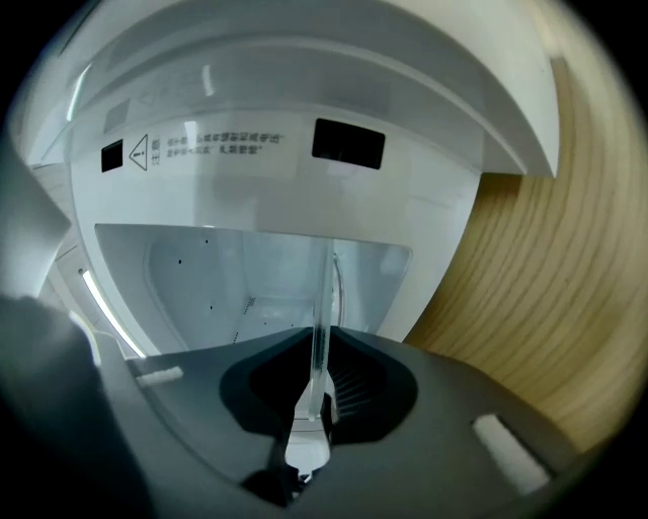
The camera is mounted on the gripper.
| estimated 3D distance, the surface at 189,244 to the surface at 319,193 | 0.22 metres |
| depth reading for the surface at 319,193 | 0.05 metres |
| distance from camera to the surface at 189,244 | 0.17 metres |
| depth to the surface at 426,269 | 0.06 metres |
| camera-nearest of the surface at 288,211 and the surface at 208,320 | The surface at 288,211 |
